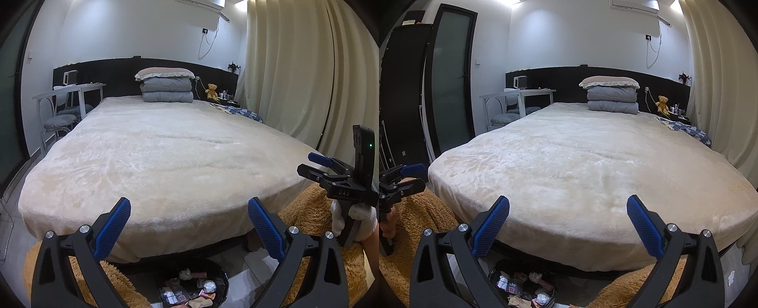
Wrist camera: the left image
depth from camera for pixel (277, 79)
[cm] 133.5 cm
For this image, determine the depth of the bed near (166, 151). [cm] 45.4 cm
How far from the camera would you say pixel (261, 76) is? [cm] 168.6 cm
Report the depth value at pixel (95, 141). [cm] 42.8 cm
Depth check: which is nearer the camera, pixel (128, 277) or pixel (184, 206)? pixel (184, 206)
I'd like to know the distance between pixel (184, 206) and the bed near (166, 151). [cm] 21.5 cm
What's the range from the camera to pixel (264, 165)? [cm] 46.3 cm
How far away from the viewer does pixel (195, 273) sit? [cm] 47.3 cm
